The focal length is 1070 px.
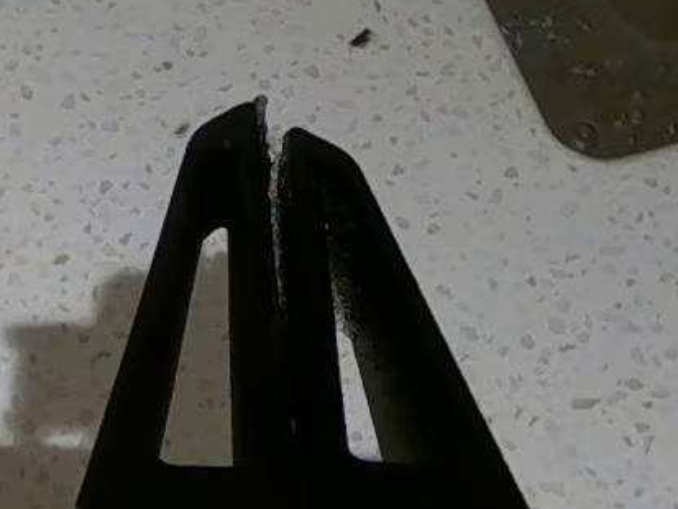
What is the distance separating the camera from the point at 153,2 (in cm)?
31.3

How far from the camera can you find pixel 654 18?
2.046 ft

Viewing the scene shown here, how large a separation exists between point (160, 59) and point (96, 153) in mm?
35

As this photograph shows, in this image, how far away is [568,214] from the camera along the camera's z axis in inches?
11.74

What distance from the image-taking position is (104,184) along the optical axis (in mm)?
289

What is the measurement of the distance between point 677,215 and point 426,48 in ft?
0.265

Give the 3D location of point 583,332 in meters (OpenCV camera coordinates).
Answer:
(0.060, 0.019, 0.286)

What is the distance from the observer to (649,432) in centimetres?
27.8

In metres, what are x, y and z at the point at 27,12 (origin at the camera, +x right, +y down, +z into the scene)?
(-0.093, -0.072, 0.307)

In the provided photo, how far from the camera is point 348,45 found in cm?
31.3

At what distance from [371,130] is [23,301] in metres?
0.106

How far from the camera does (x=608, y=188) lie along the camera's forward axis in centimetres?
30.2

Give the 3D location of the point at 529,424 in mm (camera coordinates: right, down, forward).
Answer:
(45, 41, 275)

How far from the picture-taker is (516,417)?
27.6 centimetres

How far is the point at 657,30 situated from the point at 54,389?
18.00 inches

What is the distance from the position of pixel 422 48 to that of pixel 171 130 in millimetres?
77

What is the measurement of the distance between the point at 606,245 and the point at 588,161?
0.98 inches

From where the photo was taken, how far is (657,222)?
29.9 centimetres
